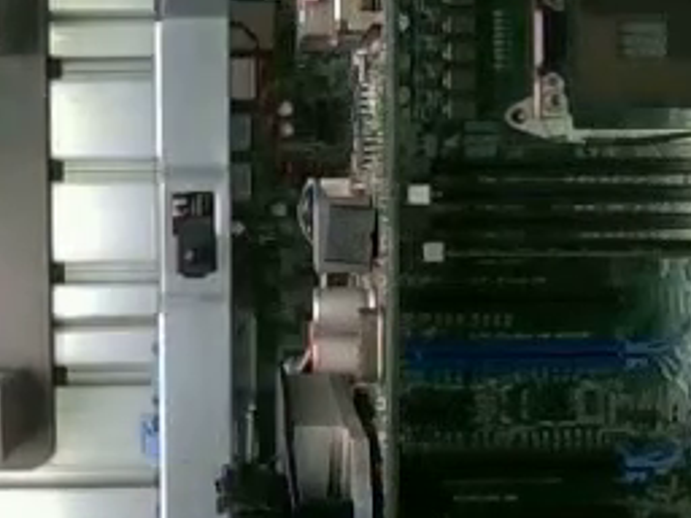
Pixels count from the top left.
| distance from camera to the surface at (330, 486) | 6 inches. |
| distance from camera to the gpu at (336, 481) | 6 inches. |
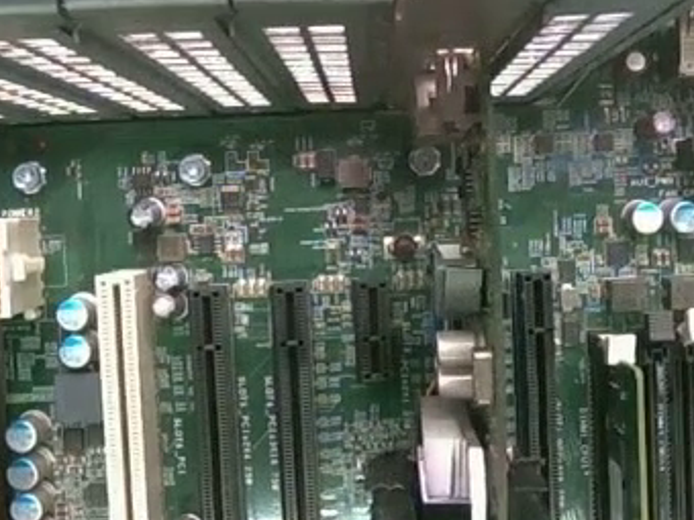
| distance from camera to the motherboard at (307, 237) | 8 inches. |
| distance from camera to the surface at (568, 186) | 8 inches. |
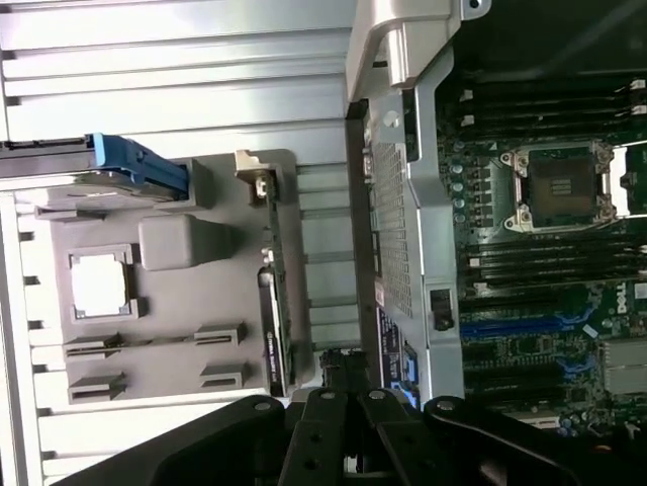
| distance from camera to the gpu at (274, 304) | 11 inches. |
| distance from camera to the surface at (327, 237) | 14 inches. |
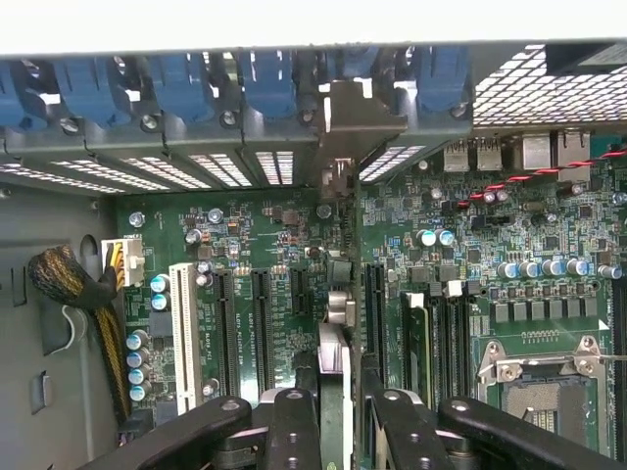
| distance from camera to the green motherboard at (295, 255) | 8 inches. |
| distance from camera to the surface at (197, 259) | 8 inches. |
